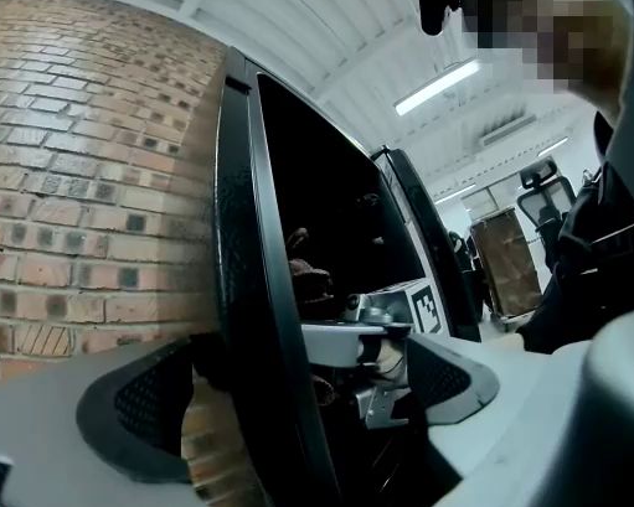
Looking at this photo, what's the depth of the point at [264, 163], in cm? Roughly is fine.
10 cm, roughly.

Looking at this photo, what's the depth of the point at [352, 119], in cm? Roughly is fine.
207 cm, roughly.

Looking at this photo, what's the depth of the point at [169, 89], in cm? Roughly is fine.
40 cm, roughly.

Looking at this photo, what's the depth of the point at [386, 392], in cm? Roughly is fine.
15 cm, roughly.

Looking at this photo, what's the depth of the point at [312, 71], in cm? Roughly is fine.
139 cm, roughly.

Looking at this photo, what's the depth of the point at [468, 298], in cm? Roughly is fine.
28 cm, roughly.

